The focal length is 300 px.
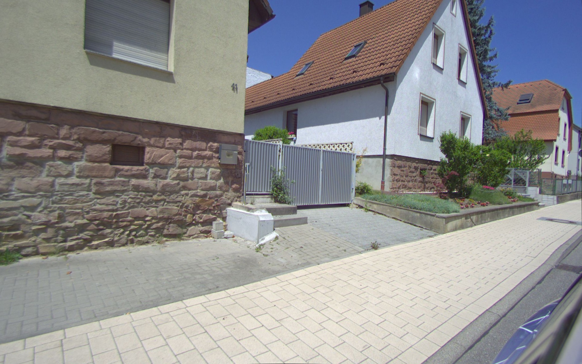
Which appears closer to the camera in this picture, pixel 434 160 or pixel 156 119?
pixel 156 119

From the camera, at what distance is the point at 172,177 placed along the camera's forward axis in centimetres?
538

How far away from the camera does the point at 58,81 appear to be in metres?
4.24

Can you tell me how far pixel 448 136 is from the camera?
33.8ft

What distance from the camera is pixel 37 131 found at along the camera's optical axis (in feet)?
13.7

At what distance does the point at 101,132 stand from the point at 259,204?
3.00 meters

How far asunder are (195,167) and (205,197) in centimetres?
58

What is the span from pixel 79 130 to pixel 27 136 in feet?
1.99

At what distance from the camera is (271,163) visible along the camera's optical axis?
690cm

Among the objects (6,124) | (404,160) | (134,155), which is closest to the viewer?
(6,124)

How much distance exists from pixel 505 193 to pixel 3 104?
15.2 m

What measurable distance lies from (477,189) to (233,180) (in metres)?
9.43

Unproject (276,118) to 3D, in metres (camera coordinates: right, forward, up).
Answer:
(-0.52, 15.14, 2.93)

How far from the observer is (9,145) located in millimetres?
4004

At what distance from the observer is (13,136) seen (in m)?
4.02

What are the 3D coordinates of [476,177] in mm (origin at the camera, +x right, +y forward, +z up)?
(7978, 12706, 43)

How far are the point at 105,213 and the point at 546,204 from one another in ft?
56.0

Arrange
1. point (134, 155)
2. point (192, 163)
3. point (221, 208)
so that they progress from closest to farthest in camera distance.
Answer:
point (134, 155)
point (192, 163)
point (221, 208)

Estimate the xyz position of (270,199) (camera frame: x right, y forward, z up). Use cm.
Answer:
(-39, 684, -45)

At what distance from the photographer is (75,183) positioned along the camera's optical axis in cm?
449

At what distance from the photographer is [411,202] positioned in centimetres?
769

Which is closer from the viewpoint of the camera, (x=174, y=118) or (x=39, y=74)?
(x=39, y=74)

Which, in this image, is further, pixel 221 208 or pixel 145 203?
pixel 221 208
